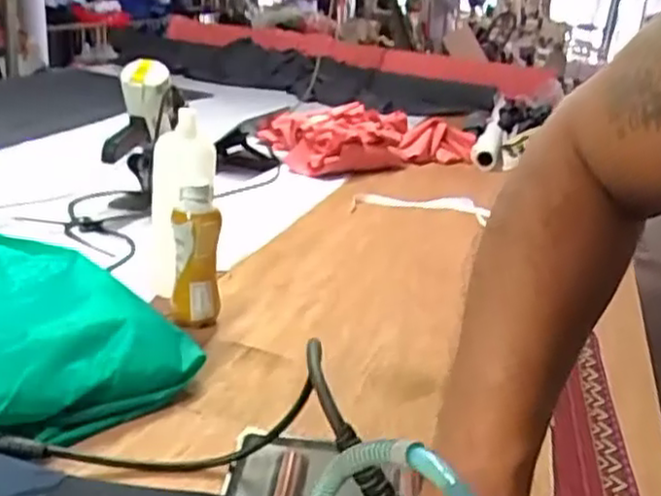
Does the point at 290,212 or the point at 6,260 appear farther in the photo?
the point at 290,212

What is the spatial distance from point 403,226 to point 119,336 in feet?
2.32

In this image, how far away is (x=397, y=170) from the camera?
5.590 feet

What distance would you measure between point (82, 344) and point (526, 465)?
489mm

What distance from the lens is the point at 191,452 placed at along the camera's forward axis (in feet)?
2.20

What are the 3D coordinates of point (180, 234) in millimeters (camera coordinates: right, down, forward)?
(-178, -16, 859)

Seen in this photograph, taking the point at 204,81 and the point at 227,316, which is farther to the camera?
the point at 204,81

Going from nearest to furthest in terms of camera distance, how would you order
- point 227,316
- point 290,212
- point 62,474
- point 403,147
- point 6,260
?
point 62,474 → point 6,260 → point 227,316 → point 290,212 → point 403,147

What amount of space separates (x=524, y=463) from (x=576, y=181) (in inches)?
5.94

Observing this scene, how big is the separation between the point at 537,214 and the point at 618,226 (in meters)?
0.05

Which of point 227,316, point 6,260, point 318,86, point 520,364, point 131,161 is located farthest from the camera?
point 318,86

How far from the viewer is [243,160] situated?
1.61 meters

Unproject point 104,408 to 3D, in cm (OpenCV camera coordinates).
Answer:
(-21.5, 15.3, 69.2)

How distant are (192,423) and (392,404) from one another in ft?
0.69

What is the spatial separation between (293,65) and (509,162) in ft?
3.53

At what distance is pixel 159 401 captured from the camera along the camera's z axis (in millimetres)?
726

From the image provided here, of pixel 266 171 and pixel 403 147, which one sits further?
pixel 403 147

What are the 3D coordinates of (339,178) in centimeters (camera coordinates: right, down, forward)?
(2.1, -15.4, 159.9)

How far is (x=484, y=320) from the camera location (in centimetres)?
38.5

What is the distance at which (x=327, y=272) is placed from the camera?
42.89 inches

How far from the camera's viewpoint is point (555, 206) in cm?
38.7

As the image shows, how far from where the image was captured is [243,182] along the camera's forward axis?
1.48 m

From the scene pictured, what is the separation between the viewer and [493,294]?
38.7 centimetres
